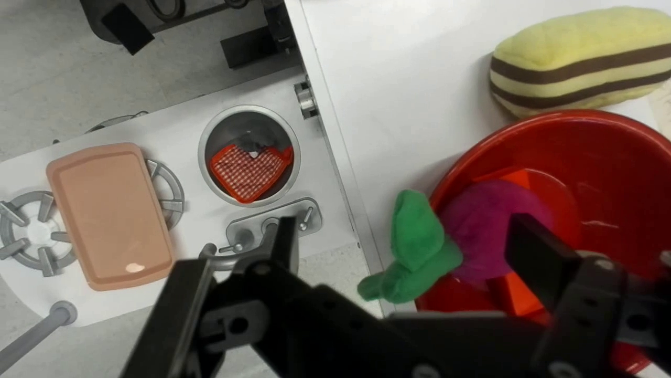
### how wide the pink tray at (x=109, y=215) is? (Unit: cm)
roughly 15.1 cm

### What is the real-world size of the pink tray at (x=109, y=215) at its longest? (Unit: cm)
roughly 22.6 cm

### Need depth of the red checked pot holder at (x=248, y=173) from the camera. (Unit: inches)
roughly 24.6 in

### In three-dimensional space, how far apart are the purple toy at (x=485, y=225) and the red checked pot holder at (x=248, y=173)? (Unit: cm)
roughly 48.6 cm

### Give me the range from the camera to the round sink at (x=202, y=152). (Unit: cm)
roughly 60.9 cm

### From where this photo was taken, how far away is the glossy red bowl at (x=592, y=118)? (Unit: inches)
roughly 7.2 in

